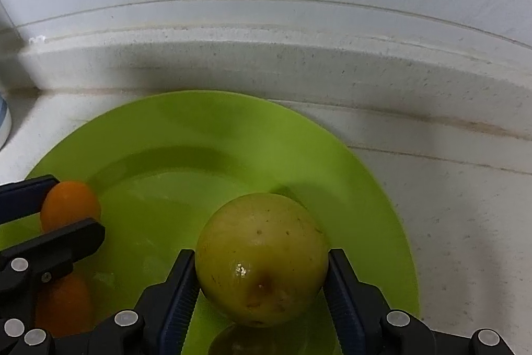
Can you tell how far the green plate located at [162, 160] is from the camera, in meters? Close to 0.168 m.
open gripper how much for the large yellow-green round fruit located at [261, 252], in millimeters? 44 mm
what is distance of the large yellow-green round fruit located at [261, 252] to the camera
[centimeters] Maybe 9.4 cm.
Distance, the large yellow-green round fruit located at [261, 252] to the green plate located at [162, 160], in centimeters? Approximately 9.6 cm.
